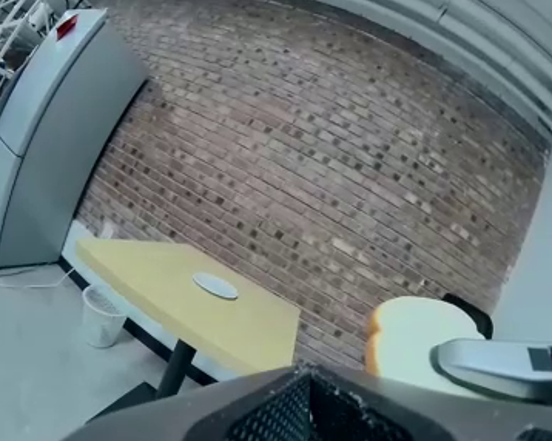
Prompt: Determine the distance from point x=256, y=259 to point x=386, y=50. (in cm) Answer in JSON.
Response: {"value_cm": 159.7}

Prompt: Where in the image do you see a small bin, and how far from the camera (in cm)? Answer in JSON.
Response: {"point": [99, 312], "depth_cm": 99.9}

